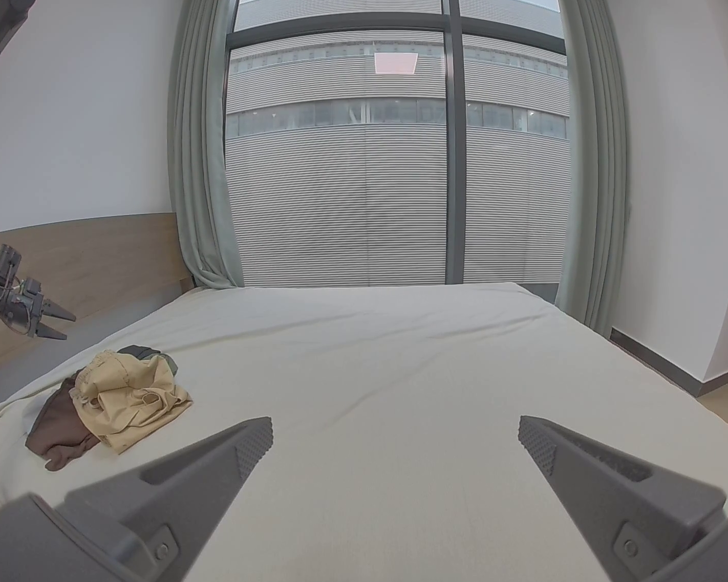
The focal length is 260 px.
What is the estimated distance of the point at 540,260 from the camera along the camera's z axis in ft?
4.602

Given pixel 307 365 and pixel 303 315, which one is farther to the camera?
pixel 303 315

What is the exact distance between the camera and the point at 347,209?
1527mm

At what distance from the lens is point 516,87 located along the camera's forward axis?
1164mm

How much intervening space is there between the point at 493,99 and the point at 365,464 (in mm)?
1775

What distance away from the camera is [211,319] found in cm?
104.4

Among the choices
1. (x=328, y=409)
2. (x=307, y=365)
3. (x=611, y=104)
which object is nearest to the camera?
(x=328, y=409)

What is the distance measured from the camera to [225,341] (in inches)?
33.41

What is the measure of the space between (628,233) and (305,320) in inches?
75.12

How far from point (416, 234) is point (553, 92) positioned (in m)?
1.286

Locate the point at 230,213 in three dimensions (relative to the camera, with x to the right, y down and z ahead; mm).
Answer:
(-795, -447, 1455)

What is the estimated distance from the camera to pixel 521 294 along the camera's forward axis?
118.7cm

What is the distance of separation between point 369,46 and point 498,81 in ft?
2.646

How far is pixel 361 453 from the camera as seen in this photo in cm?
42.1

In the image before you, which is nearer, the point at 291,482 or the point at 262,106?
the point at 291,482

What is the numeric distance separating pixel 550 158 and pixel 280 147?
162.1 centimetres

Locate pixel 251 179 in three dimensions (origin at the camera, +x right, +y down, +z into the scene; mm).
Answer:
(-695, -667, 1486)

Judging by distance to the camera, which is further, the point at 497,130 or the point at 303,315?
the point at 497,130

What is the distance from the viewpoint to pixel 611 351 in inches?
23.73

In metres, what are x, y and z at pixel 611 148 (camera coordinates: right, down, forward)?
(1.423, -0.843, 1.025)

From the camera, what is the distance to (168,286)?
1306mm

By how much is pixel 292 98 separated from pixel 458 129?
99.0cm

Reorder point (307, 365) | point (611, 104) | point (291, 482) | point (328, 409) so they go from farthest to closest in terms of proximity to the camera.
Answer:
1. point (611, 104)
2. point (307, 365)
3. point (328, 409)
4. point (291, 482)
